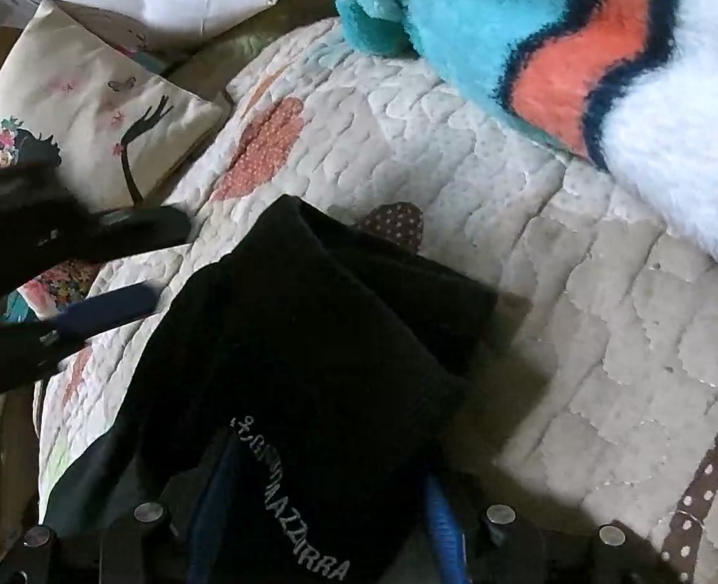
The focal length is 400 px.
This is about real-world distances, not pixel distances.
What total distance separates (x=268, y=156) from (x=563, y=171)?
20.7 cm

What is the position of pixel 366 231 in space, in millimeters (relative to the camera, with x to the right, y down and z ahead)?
(4, -27, 179)

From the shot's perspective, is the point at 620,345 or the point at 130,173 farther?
the point at 130,173

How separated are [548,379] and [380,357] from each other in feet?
0.17

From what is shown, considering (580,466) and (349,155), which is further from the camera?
(349,155)

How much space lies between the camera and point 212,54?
449 millimetres

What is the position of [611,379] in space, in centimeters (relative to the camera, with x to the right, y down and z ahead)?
(7.1, 2.2, 9.2)

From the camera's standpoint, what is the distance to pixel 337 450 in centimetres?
10.4

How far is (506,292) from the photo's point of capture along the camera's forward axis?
12.5cm

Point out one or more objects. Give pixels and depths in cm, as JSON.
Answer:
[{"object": "heart-patterned quilt", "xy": [551, 301], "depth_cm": 11.4}]

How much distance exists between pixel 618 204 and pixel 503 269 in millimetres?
50

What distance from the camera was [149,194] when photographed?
0.39 metres

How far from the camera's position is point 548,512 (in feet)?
0.28

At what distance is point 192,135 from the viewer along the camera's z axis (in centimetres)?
37.3

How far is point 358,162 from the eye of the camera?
207 mm

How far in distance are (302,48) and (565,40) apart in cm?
37.6

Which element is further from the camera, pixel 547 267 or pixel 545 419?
pixel 547 267

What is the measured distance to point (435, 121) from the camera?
0.18 meters
